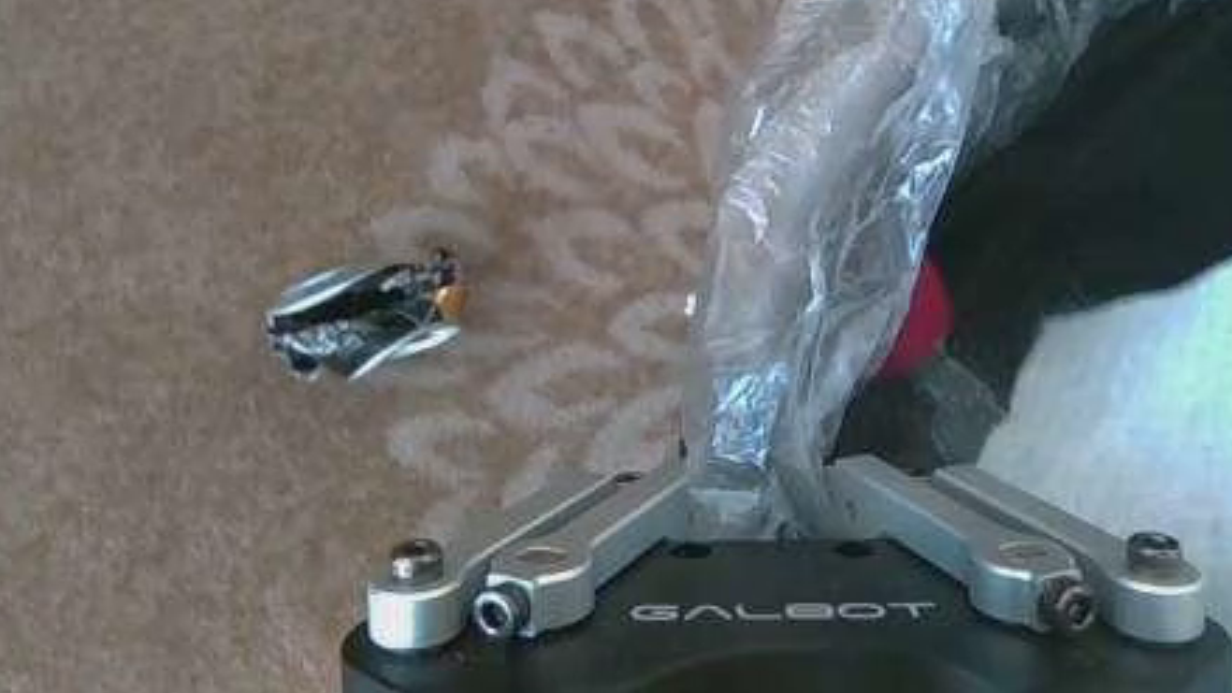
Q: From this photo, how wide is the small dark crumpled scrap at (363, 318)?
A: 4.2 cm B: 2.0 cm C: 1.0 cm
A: A
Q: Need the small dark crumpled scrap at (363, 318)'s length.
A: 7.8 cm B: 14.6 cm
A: A
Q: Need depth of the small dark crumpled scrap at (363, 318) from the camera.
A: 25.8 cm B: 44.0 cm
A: B
